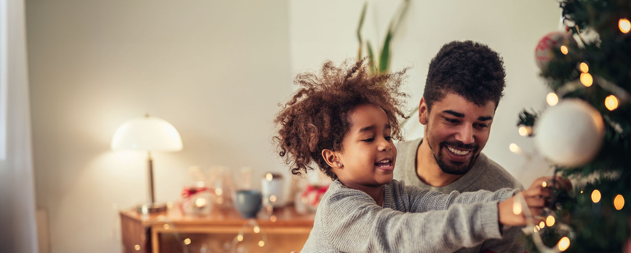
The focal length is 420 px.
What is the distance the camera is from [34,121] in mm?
2695

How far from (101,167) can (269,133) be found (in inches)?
44.8

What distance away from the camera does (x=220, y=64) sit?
2.87 meters

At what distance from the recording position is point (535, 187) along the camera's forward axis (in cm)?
61

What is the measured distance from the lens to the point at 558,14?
1.33 meters

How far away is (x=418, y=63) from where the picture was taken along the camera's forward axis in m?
1.82

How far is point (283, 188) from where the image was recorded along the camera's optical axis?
239 cm

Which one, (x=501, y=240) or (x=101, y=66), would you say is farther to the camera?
(x=101, y=66)

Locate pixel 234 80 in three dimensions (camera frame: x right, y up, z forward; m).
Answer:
(-0.56, 0.32, 2.88)

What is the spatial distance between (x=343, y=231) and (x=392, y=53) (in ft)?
5.57

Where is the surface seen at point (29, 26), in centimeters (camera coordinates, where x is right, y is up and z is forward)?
(-183, 64, 266)

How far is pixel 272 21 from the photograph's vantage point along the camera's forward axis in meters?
2.91

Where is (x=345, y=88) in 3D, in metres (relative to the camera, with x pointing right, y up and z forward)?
(0.07, 0.10, 1.03)

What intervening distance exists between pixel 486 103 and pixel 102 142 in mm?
2573

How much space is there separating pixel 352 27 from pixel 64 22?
73.6 inches

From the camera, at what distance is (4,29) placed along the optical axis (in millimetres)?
2318

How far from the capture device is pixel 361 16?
2549mm

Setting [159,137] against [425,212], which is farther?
[159,137]

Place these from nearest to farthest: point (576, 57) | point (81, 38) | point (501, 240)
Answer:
point (576, 57) → point (501, 240) → point (81, 38)

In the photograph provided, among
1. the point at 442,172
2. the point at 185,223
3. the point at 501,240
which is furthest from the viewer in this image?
the point at 185,223

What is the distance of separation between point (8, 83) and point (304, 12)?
1814 mm

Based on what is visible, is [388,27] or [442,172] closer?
[442,172]

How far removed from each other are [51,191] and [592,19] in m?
3.09
